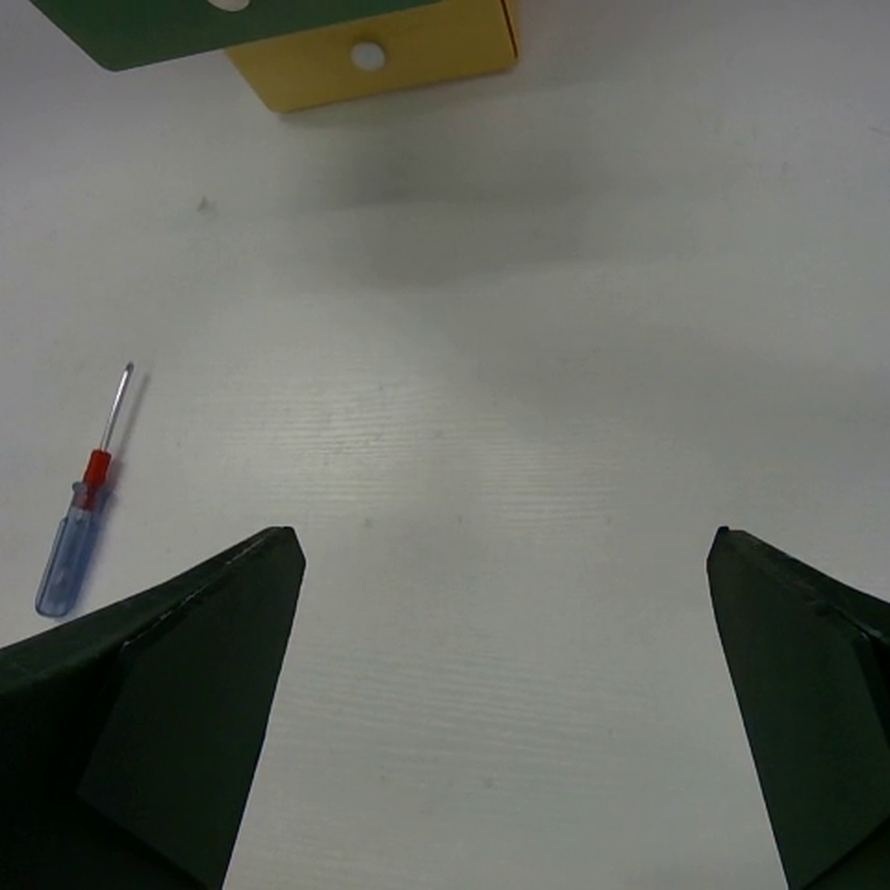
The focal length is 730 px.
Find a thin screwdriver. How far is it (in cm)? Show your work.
Position in the image: (75, 538)
Endpoints: (51, 615), (130, 364)
Size in pixels = sqrt((130 - 51)^2 + (615 - 364)^2) = 263 px
Real size: about 16.4 cm
Distance from the camera = focal length * real size / size in pixels = 730 * 16.4 / 263 = 45.5 cm
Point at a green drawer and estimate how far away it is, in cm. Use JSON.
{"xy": [121, 32], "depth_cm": 33.5}
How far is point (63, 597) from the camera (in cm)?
43.0
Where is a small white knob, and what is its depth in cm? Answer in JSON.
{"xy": [368, 56], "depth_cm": 46.3}
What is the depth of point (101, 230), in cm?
52.9
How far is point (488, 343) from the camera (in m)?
0.422
